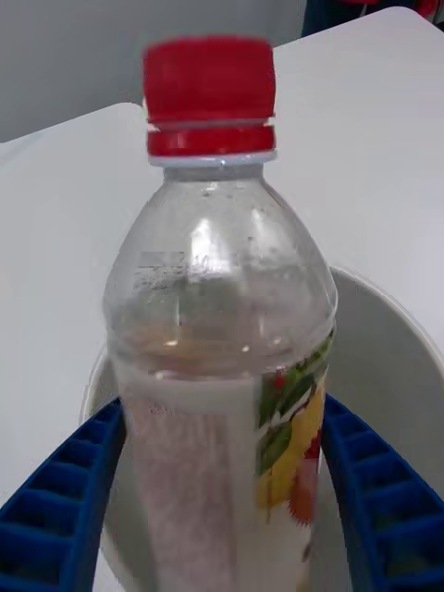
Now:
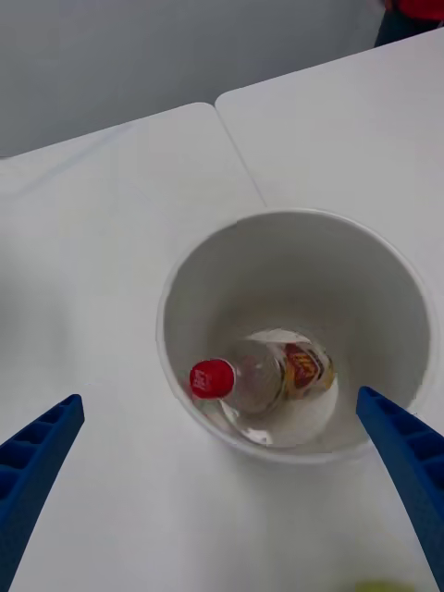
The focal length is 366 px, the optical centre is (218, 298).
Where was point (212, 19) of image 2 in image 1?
[131, 6]
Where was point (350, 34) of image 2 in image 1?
[281, 22]
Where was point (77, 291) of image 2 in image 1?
out of view
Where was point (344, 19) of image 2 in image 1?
[274, 6]
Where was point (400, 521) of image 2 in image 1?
out of view
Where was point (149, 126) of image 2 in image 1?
[66, 135]
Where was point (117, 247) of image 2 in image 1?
[40, 289]
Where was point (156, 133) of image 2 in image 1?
[76, 143]
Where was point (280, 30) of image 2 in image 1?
[208, 17]
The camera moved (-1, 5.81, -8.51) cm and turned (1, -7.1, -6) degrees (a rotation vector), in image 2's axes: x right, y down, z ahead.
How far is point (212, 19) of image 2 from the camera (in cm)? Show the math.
In image 1: (131, 6)
Lens distortion: too large to triangulate
Depth by eye ≈ 109.7 cm
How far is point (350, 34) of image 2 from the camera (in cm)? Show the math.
In image 1: (281, 22)
Lens distortion: too large to triangulate
Depth by eye ≈ 122.9 cm
